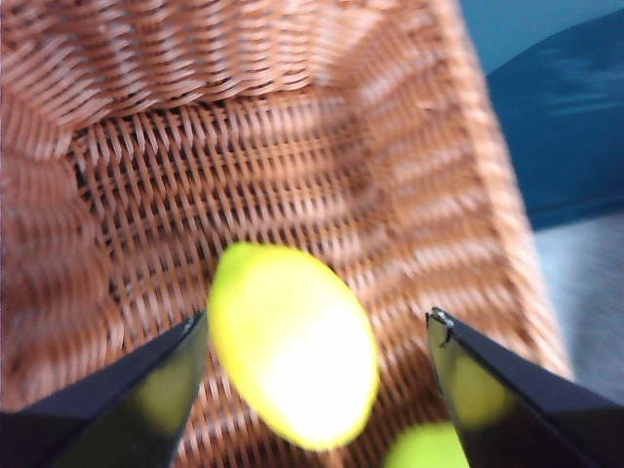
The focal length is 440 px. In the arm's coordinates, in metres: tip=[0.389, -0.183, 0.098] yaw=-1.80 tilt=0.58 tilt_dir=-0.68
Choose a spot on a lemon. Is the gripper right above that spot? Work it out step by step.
Lemon: at (293, 343)
Going straight down, the gripper lands at: (300, 321)
Offset right in the image ≈ -0.002 m
Offset up in the image ≈ -0.008 m
Image right, in the arm's axes = (cos(yaw), sin(yaw)) = (cos(-1.80), sin(-1.80)) = (-0.227, -0.974)
Image up, in the arm's axes = (-sin(yaw), cos(yaw)) = (0.974, -0.227)
Move = offset right * image right + offset up * image up = -0.002 * (-0.227, -0.974) + (-0.008) * (0.974, -0.227) = (-0.007, 0.004) m
Goal = tip + move = (0.389, -0.183) + (-0.007, 0.004) = (0.382, -0.179) m
Length of the move = sqrt((-0.007)^2 + 0.004^2) = 0.008 m
Lined up (within 0.02 m)? 0.008 < 0.02, so yes
